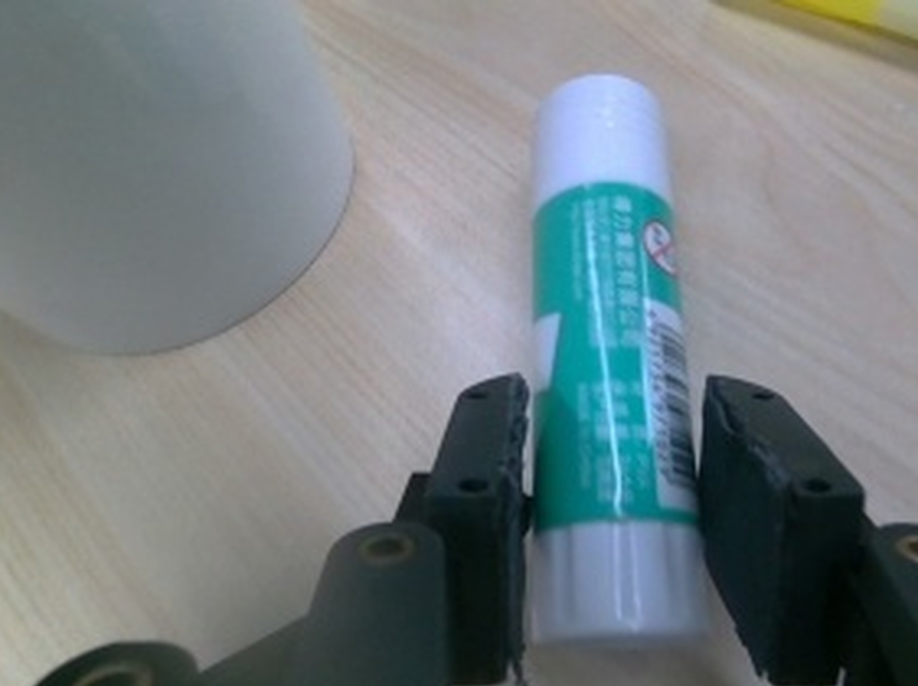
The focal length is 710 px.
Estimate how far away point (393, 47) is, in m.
0.175
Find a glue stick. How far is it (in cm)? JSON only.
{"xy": [615, 537], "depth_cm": 8.6}
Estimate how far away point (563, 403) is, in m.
0.094
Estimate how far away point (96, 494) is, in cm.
13.2
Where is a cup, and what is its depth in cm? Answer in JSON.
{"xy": [106, 161], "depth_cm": 10.3}
